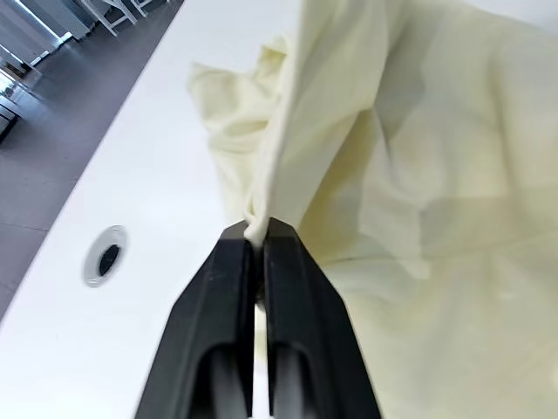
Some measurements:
### From the camera's point of view, is pixel (374, 247) or pixel (61, 234) farther away?
Pixel (61, 234).

### What's the distance to pixel (227, 115) from the camera position? No need to be exact.
0.25m.

### For this image, determine the depth of pixel (67, 215). No need to be exact.
0.37m.

### Depth to pixel (263, 250), please. No need to be exact.
0.07m.

